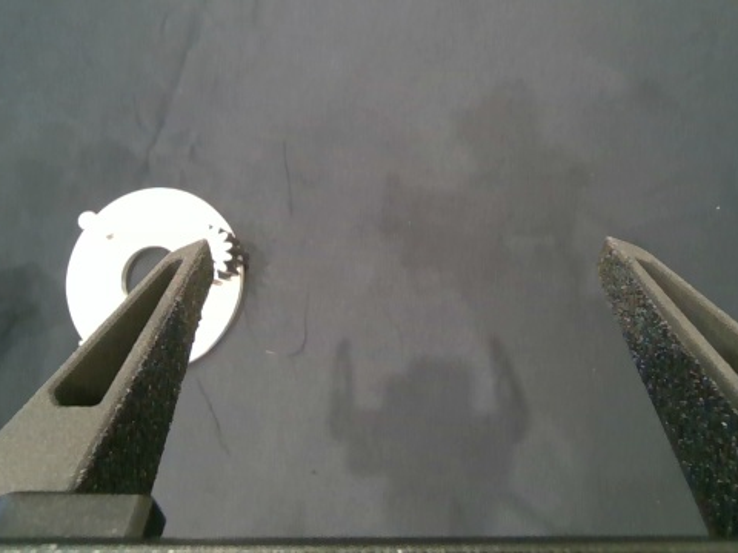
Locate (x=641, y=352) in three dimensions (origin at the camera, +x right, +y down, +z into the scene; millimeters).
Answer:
(58, 16, 107)

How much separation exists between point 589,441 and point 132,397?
0.321 meters

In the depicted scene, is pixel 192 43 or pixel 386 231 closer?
pixel 386 231

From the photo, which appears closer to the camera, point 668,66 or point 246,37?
point 668,66

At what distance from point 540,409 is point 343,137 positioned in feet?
0.785

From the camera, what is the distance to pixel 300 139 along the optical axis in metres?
0.381

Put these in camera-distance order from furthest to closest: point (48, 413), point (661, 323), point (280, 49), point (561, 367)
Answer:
1. point (280, 49)
2. point (561, 367)
3. point (661, 323)
4. point (48, 413)

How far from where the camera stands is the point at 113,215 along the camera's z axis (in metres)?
0.382

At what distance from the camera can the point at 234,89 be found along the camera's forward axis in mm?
393

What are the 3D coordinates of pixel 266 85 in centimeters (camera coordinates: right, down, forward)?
(-8.1, -15.0, 39.0)

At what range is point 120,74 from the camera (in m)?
0.407

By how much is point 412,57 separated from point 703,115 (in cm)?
21.0

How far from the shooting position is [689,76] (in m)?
0.356

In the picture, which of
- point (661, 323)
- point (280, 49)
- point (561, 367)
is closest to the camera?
point (661, 323)

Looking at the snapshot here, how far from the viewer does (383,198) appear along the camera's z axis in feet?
1.204

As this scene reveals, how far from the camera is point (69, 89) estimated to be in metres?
0.410

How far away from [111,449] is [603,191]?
353 mm

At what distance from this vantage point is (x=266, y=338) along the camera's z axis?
36.2 cm

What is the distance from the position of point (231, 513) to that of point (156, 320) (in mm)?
303

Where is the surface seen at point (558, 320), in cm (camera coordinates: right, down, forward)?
(12.9, 3.0, 34.2)

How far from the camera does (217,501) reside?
1.144 ft

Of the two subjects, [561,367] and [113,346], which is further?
[561,367]

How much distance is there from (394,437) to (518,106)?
25.3 centimetres
